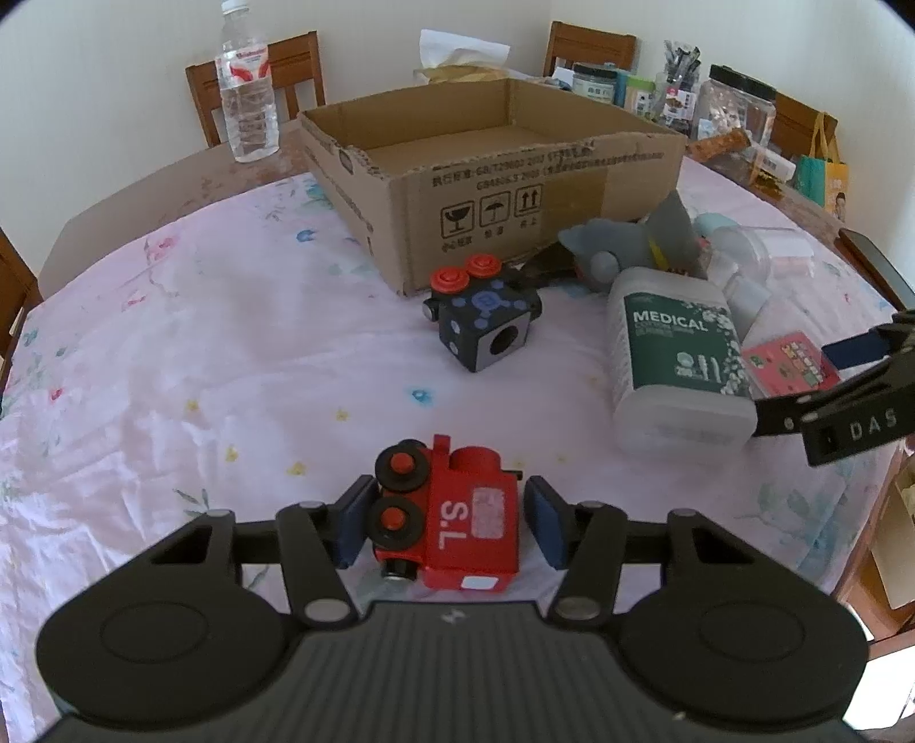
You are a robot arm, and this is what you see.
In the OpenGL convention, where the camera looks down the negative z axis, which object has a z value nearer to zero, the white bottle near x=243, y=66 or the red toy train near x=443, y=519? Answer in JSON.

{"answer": "the red toy train"}

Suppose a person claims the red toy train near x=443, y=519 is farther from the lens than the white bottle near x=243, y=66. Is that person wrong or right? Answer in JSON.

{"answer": "wrong"}

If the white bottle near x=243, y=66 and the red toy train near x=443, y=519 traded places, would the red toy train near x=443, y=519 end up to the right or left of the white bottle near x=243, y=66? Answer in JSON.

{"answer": "left"}

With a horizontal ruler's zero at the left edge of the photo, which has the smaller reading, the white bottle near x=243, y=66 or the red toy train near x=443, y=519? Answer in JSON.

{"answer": "the white bottle"}

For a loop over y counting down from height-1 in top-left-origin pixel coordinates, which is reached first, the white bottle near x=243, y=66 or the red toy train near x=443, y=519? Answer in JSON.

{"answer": "the red toy train"}

